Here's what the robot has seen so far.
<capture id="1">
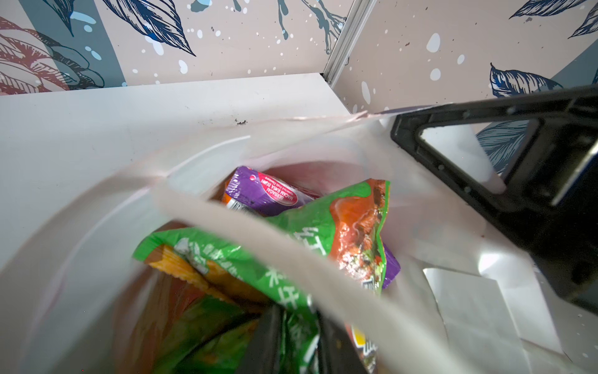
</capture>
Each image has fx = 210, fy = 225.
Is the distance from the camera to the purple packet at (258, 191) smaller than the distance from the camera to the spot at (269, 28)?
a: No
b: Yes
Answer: b
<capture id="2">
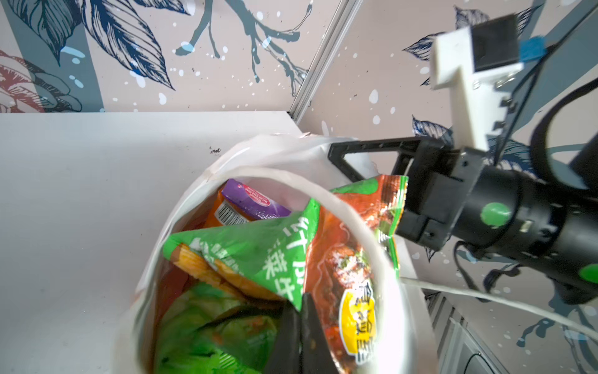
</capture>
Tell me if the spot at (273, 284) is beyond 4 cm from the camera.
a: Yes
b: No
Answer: a
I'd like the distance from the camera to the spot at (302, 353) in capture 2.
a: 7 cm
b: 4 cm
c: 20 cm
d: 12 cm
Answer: a
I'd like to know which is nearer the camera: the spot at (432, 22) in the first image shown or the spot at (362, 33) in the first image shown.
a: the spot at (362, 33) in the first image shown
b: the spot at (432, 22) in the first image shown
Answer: b
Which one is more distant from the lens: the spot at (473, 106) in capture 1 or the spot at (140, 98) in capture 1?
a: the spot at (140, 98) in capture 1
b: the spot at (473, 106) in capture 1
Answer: a
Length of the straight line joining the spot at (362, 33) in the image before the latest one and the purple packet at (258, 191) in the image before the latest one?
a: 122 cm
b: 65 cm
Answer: b
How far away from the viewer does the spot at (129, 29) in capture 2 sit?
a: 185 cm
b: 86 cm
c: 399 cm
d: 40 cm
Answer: d
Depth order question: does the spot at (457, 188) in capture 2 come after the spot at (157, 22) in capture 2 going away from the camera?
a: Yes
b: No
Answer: b
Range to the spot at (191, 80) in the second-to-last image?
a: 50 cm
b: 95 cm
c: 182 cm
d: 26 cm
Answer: a
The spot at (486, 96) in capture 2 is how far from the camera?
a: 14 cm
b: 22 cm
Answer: a
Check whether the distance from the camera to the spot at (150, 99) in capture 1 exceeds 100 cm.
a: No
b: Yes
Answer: a
